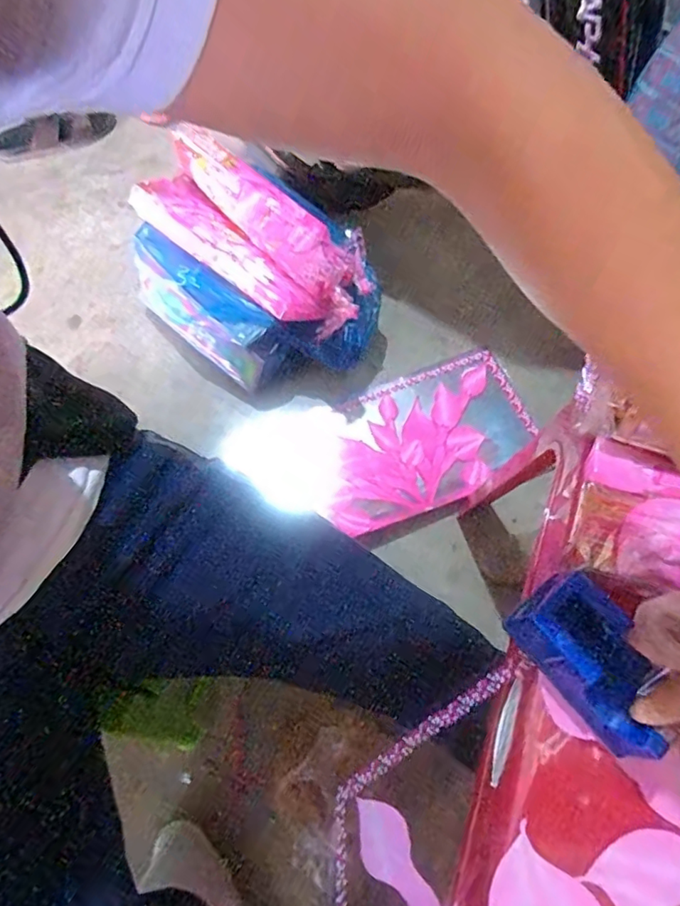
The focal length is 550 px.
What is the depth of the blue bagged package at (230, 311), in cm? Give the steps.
Edge pixels: (133, 236), (292, 366)
Real size ≈ 37.0 cm
Size in pixels = sqrt((292 - 133)^2 + (366 - 236)^2) = 205 px
Distance = focal length * real size / size in pixels = 550 * 37.0 / 205 = 99.3 cm
